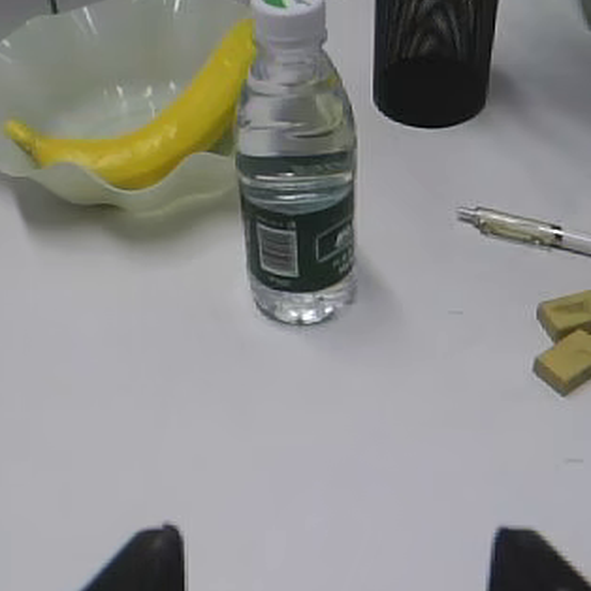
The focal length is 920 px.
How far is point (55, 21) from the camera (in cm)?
61.9
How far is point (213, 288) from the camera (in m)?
0.514
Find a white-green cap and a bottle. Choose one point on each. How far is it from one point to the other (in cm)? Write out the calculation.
White-green cap: pixel (288, 4), depth ≈ 38.3 cm
Bottle: pixel (294, 111), depth ≈ 40.7 cm
Gap across the image ≈ 3.8 cm
Depth gap = 40.7 - 38.3 = 2.4 cm
Total distance = sqrt(gap across the image^2 + depth gap^2) = sqrt(3.8^2 + 2.4^2) = 4.5 cm
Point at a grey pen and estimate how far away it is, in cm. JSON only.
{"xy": [531, 230], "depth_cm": 53.3}
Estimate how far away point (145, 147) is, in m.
0.551
